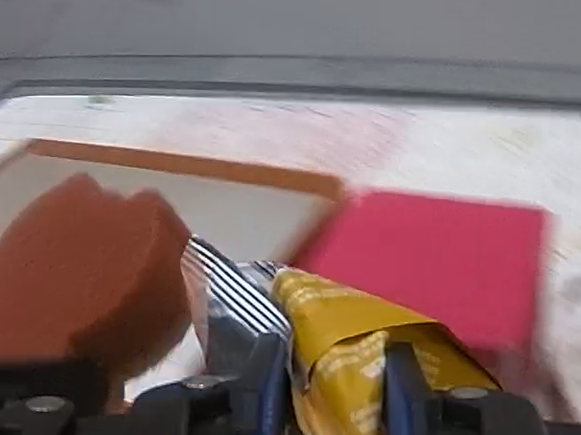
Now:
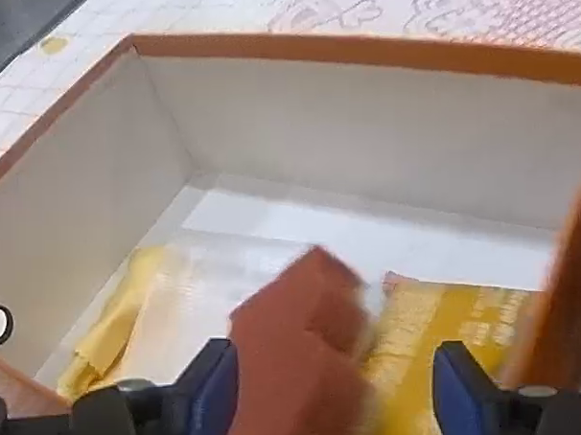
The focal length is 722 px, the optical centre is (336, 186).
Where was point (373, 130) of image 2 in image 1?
[192, 220]
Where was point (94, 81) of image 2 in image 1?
[7, 167]
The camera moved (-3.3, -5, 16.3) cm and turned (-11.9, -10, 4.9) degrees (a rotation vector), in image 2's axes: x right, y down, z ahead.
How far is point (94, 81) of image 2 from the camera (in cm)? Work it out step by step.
In image 1: (7, 167)
Lens distortion: too large to triangulate
Depth ≈ 40.0 cm
